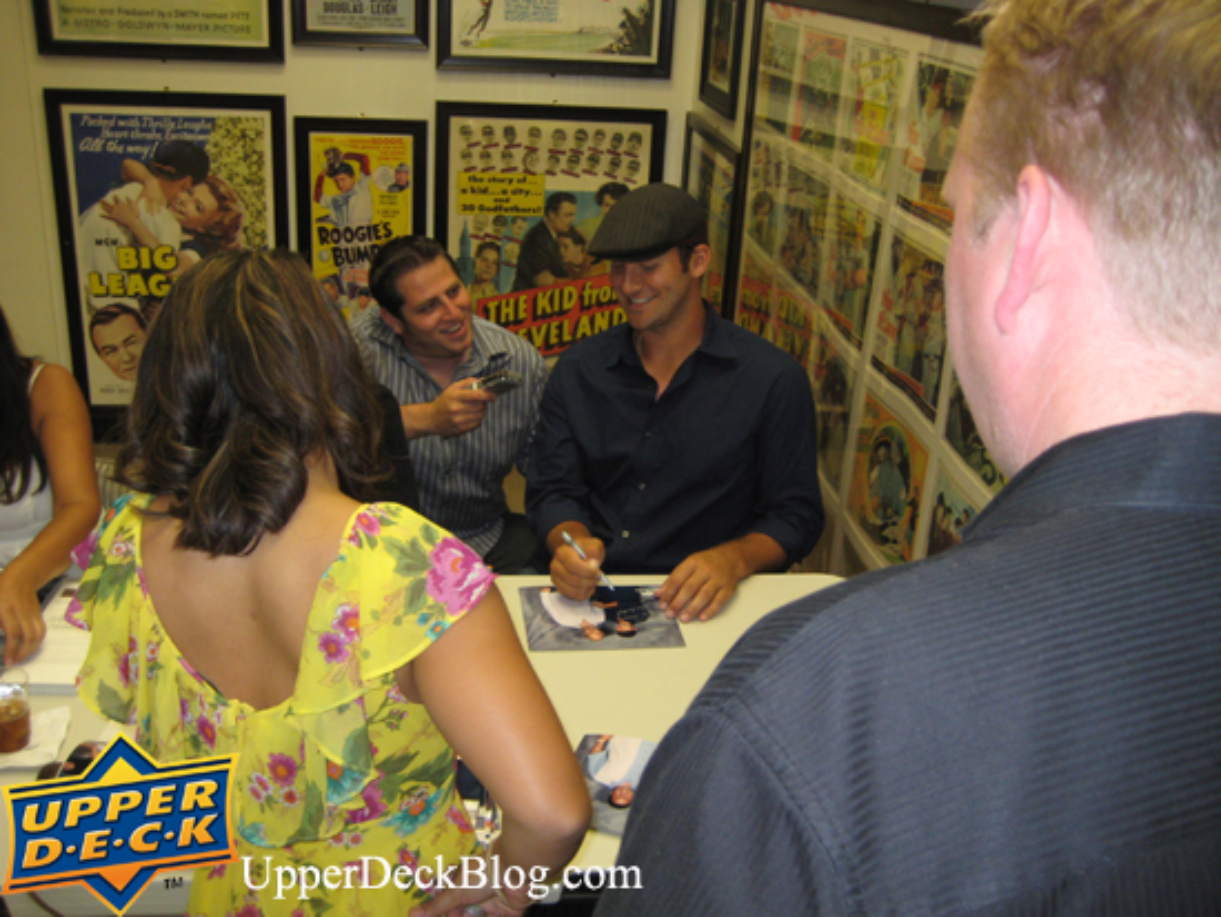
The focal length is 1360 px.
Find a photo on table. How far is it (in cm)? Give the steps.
Location: (598, 620)
Edge pixels: (522, 616), (678, 625)
Apparent size = √((678 − 522)² + (625 − 616)²) = 156 px
Physical size ≈ 24.0 cm
Distance = focal length × physical size ÷ apparent size = 1360 × 24.0 ÷ 156 = 209.2 cm
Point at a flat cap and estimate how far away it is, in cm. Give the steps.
Location: (649, 225)
Edge pixels: (589, 245), (702, 207)
Apparent size = √((702 − 589)² + (245 − 207)²) = 119 px
Physical size ≈ 21.6 cm
Distance = focal length × physical size ÷ apparent size = 1360 × 21.6 ÷ 119 = 246.9 cm
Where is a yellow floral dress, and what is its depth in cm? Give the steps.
Location: (323, 731)
Edge pixels: (132, 500), (434, 873)
Apparent size = √((434 − 132)² + (873 − 500)²) = 480 px
Physical size ≈ 56.9 cm
Distance = focal length × physical size ÷ apparent size = 1360 × 56.9 ÷ 480 = 161.2 cm
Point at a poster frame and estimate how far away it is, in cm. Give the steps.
Location: (67, 183)
Edge pixels: (76, 378), (200, 94)
Apparent size = √((200 − 76)² + (378 − 94)²) = 310 px
Physical size ≈ 82.6 cm
Distance = focal length × physical size ÷ apparent size = 1360 × 82.6 ÷ 310 = 362.4 cm
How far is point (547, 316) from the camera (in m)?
3.962
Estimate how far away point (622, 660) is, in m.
2.009
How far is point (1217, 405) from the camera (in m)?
1.105
